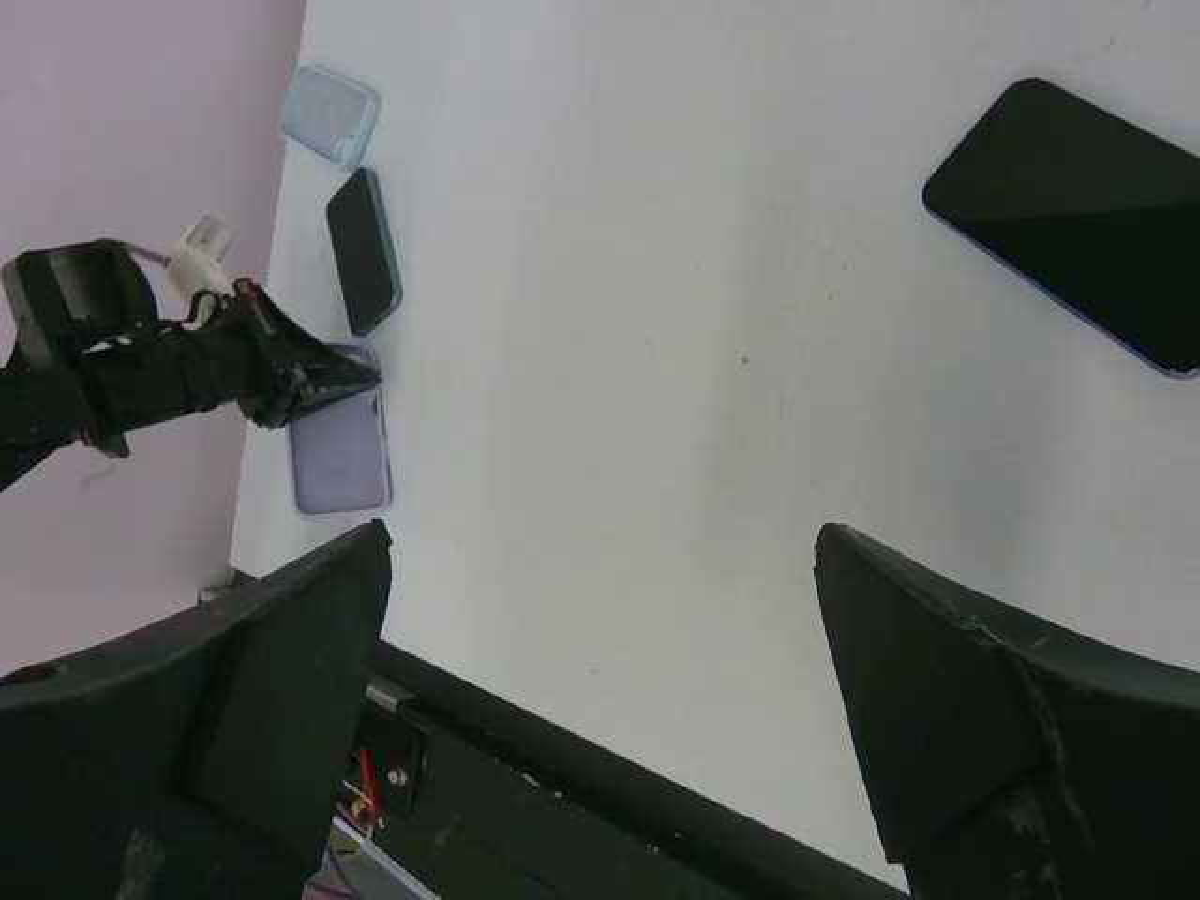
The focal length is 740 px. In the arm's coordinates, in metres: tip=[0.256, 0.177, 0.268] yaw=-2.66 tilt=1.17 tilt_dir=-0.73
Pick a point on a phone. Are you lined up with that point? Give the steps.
Phone: pixel (1077, 197)
Going straight down, the gripper lands at: (937, 543)
Gap right in the image ≈ 0.072 m
Gap up in the image ≈ 0.148 m
Image right, in the arm's axes = (cos(yaw), sin(yaw)) = (cos(-2.66), sin(-2.66)) = (-0.886, -0.463)
Image up, in the arm's axes = (-sin(yaw), cos(yaw)) = (0.463, -0.886)
Move = gap right * image right + gap up * image up = 0.072 * (-0.886, -0.463) + 0.148 * (0.463, -0.886) = (0.005, -0.164) m
Target = tip + move = (0.256, 0.177) + (0.005, -0.164) = (0.261, 0.013) m
Distance to move = sqrt(0.005^2 + (-0.164)^2) = 0.164 m
Lined up (within 0.02 m)? 0.164 >= 0.02, so no
